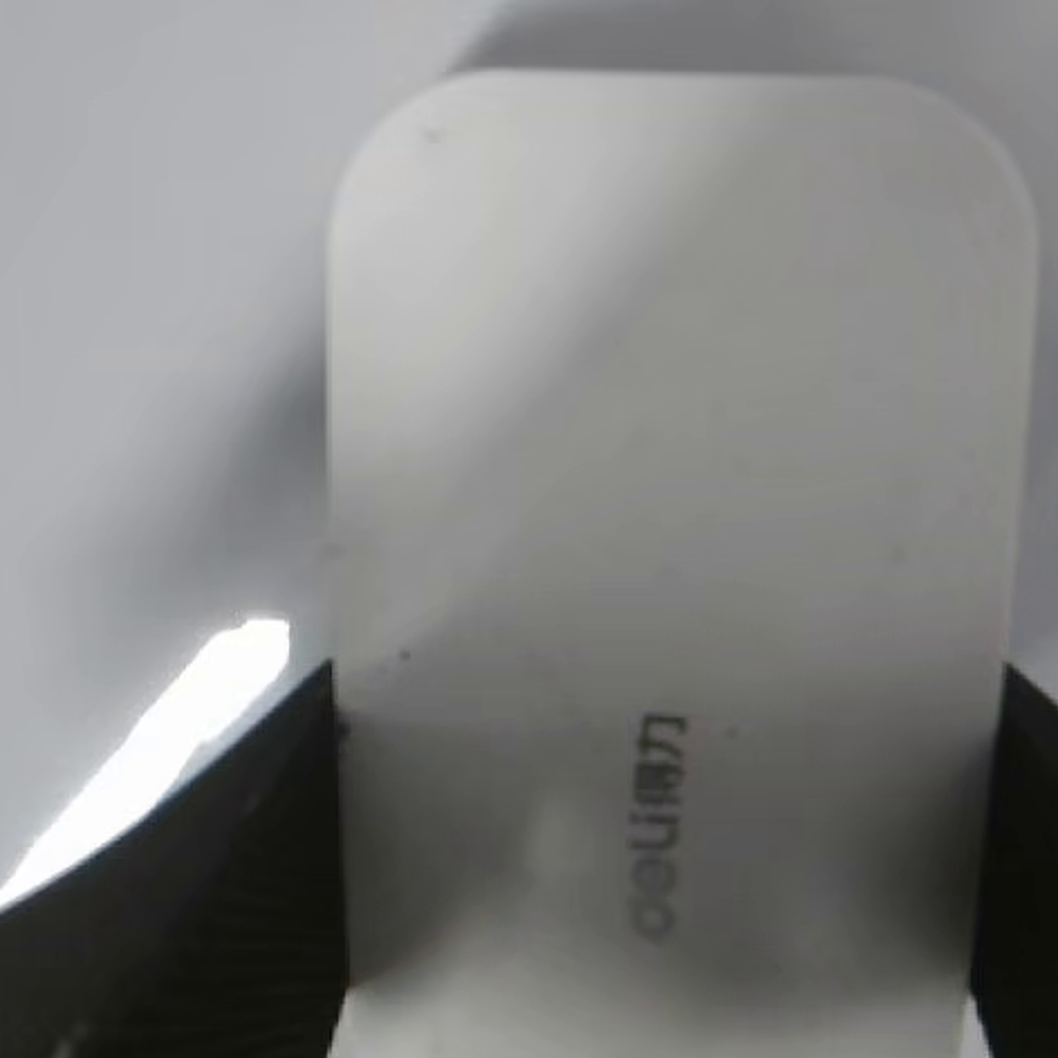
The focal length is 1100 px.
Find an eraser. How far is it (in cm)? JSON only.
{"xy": [673, 561], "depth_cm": 9.4}
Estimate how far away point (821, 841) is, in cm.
9.9
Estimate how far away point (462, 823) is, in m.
0.099
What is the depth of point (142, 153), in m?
0.125
